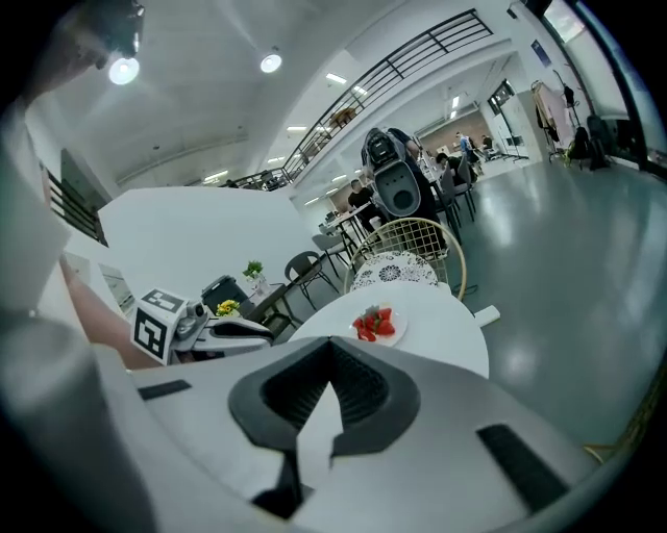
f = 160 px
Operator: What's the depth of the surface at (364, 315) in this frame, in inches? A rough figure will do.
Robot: roughly 13 inches
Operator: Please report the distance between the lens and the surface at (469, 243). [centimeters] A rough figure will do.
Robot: roughly 135 centimeters
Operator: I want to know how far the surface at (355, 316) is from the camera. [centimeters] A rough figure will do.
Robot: roughly 41 centimeters
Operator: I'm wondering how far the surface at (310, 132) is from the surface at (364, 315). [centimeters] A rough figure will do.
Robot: roughly 600 centimeters
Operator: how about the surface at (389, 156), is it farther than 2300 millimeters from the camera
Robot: no
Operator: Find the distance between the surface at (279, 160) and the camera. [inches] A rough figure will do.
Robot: roughly 240 inches
